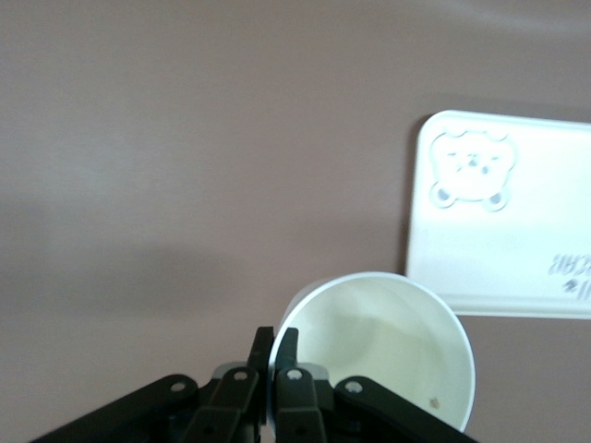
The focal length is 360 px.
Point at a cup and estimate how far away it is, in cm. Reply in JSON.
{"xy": [379, 327], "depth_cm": 19.7}
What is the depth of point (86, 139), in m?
0.36
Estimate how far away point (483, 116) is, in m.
0.39
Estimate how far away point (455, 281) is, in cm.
40.4
